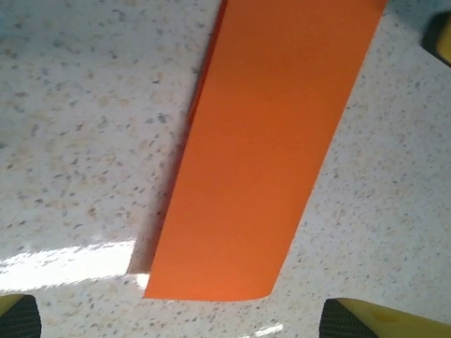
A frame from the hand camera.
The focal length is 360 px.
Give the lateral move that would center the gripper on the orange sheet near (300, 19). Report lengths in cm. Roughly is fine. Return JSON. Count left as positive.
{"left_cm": -6}
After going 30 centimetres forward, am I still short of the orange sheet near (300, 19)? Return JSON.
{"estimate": false}
